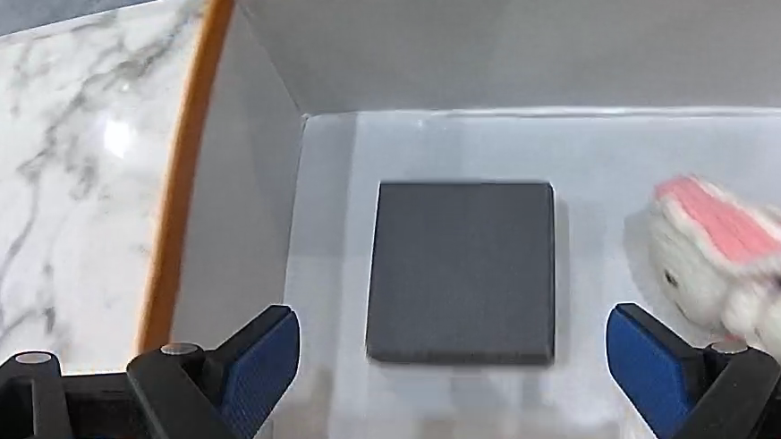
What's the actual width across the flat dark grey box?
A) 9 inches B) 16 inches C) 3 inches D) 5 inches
C)
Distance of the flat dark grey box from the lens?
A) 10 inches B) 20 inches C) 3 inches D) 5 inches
A)
